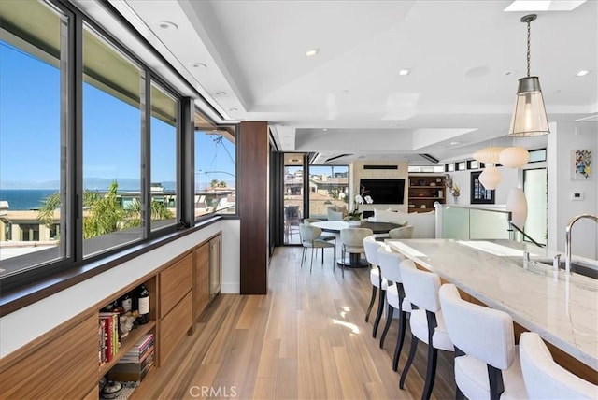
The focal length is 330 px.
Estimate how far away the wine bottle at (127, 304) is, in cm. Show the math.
Edges: (126, 294), (126, 312)
True size ≈ 12.6 cm
Size in pixels = 312 - 294 = 18 px
Distance = focal length * true size / size in pixels = 330 * 12.6 / 18 = 231.0 cm
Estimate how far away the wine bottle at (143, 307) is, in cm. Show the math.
Edges: (143, 285), (143, 324)
True size ≈ 29.4 cm
Size in pixels = 324 - 285 = 39 px
Distance = focal length * true size / size in pixels = 330 * 29.4 / 39 = 248.8 cm
